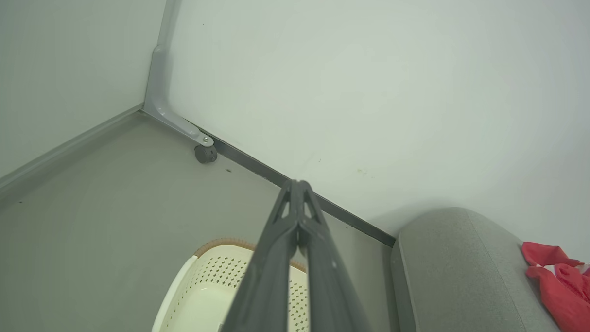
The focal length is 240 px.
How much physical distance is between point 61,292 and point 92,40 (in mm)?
446

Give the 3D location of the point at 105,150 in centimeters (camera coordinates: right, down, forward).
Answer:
(-48.6, -3.9, 59.5)

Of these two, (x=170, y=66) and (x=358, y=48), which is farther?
(x=170, y=66)

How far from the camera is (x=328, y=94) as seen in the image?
2.095 ft

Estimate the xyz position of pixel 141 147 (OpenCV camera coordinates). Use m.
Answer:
(-0.434, -0.054, 0.664)

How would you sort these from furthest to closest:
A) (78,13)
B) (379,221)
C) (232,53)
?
(379,221), (232,53), (78,13)

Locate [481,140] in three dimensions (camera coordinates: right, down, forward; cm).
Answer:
(49.9, -6.9, 62.4)

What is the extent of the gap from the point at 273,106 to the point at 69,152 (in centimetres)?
50.9

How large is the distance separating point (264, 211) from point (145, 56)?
0.515 metres

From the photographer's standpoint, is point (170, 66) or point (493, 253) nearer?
point (493, 253)

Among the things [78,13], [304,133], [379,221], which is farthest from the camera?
[379,221]

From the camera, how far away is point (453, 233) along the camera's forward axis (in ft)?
2.049

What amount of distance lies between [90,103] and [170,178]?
24.4 centimetres

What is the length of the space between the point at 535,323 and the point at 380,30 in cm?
67.3

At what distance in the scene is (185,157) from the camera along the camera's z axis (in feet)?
2.362

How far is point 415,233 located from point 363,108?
1.394 ft

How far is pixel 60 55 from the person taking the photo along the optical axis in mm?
373

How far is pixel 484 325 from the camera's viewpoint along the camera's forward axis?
0.438 m

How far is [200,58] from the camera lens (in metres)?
0.644

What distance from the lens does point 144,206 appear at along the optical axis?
552mm

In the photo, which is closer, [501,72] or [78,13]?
[78,13]

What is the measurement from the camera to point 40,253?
1.283ft

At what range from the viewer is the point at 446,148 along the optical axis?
0.656 metres
